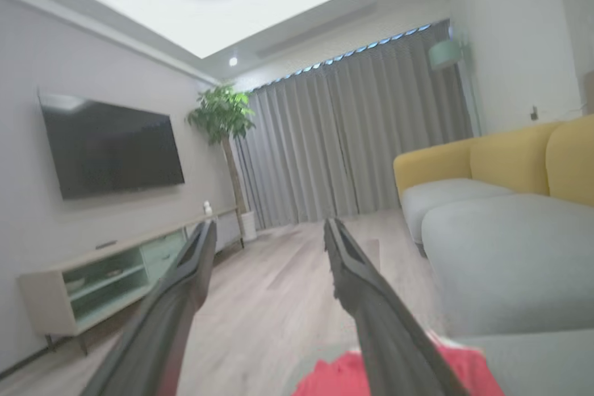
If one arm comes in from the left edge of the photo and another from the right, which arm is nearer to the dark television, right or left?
left
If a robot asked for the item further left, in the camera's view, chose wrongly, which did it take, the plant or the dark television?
the plant
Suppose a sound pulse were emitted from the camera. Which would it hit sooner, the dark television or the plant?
the dark television
